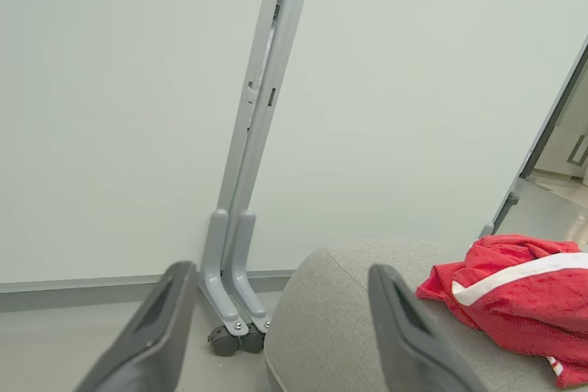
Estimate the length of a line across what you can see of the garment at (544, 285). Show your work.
Real span ≈ 13.4 cm
Edges: (505, 347), (572, 243)
Span in pixels = √((572 − 505)² + (347 − 243)²) = 124 px
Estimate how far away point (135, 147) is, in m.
0.755
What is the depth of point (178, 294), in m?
0.091
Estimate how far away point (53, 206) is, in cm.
73.5
